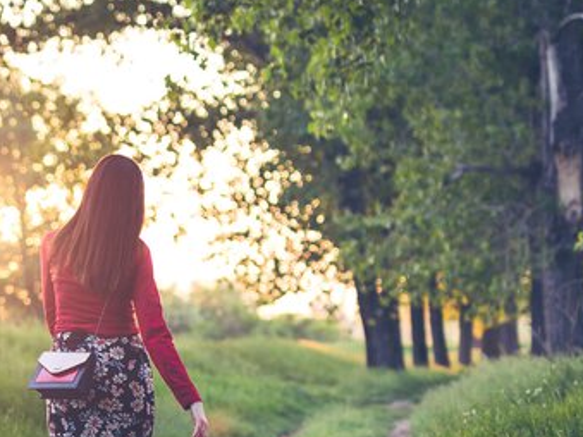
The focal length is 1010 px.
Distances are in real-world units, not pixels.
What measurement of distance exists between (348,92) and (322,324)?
50902 millimetres

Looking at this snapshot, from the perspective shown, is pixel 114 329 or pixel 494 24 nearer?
pixel 114 329

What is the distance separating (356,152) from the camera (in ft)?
69.4

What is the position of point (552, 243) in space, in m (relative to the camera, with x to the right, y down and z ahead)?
(4.60, 0.46, 18.37)

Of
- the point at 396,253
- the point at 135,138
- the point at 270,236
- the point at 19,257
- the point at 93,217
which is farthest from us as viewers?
the point at 19,257

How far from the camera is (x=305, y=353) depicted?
35.5 m

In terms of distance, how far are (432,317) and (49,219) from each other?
18520 mm

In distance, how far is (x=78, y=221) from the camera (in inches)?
224

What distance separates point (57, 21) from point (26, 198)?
2988 cm

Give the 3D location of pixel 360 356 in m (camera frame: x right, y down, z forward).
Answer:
(3.06, 6.20, 45.25)

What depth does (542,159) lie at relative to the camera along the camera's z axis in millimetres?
19949

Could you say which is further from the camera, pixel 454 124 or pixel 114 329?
pixel 454 124

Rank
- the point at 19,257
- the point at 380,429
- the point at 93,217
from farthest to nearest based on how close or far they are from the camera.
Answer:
the point at 19,257 > the point at 380,429 > the point at 93,217

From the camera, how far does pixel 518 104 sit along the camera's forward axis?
21.0 m

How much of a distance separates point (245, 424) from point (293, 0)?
26.9 ft

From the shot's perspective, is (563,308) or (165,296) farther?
(165,296)

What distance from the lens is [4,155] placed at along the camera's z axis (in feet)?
139

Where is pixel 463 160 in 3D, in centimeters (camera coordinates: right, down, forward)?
(335, -111, 2037)

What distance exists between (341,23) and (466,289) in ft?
33.4

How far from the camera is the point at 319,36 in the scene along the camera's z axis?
1116 centimetres

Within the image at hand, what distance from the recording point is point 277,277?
26977mm

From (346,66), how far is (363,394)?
52.1 ft

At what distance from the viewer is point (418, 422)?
550 inches
